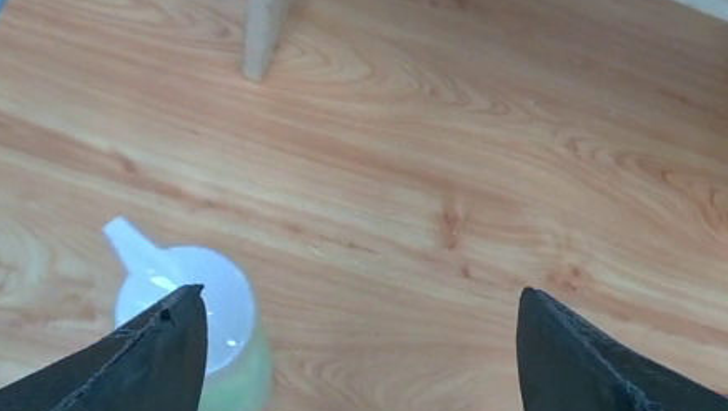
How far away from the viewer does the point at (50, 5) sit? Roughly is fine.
About 48 centimeters.
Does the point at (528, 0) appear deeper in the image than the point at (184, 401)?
Yep.
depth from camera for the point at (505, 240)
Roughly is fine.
About 48 centimeters.
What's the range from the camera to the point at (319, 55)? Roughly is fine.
About 50 centimeters.
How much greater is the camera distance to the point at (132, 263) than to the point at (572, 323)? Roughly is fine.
About 13 centimeters.
